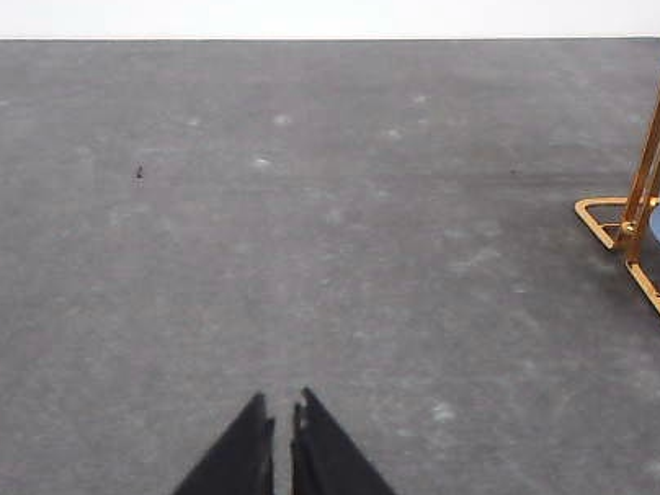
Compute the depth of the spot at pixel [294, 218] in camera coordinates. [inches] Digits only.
16.4
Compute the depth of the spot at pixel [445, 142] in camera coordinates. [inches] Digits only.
20.2
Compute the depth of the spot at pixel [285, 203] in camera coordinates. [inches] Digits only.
17.0
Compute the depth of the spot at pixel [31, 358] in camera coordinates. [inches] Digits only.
12.2
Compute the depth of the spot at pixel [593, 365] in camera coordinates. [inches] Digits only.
12.8
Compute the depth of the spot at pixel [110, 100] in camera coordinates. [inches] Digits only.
22.0
